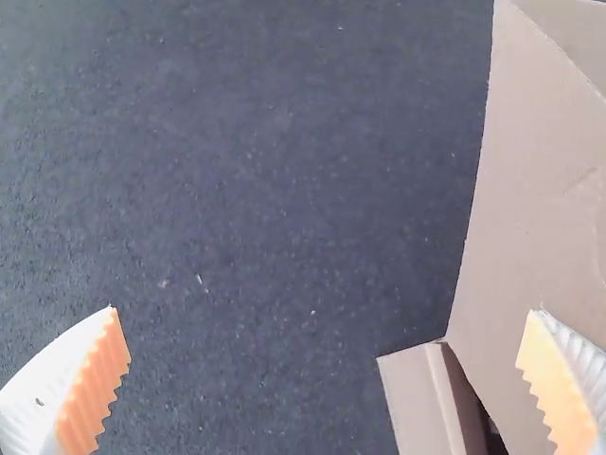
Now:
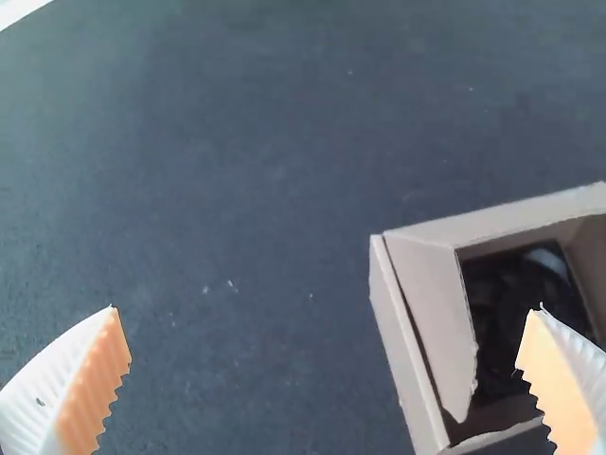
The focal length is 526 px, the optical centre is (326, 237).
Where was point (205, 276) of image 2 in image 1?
[165, 263]
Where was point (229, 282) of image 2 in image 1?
[199, 279]
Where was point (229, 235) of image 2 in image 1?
[204, 204]
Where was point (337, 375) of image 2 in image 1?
[338, 432]
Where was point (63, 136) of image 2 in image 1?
out of view
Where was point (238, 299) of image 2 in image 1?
[209, 306]
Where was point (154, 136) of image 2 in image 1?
[114, 36]
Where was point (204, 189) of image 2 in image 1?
[173, 124]
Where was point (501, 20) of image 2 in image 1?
out of view
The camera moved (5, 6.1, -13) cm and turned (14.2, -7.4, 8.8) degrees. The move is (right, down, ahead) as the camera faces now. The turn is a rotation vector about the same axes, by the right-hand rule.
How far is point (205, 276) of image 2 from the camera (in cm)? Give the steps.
Match in image 1: (165, 263)
Lens distortion: too large to triangulate
Depth by eye: about 39.6 cm
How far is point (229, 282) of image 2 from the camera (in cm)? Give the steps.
Match in image 1: (199, 279)
Lens distortion: small
Corrected for the turn = (199, 279) rotated by (-14.2, 7.4, -8.8) degrees = (282, 428)
Shift in y = 428 - 282 = 146 px
Pixels from centre = 428 - 237 = 191 px
Depth = (focal length * move down - pixels from centre * move ahead) / shift = (526 * 6.1 - 191 * (-13)) / 146 = (3208.6 - (-2483)) / 146 = 5691.6 / 146 = 39.0 cm
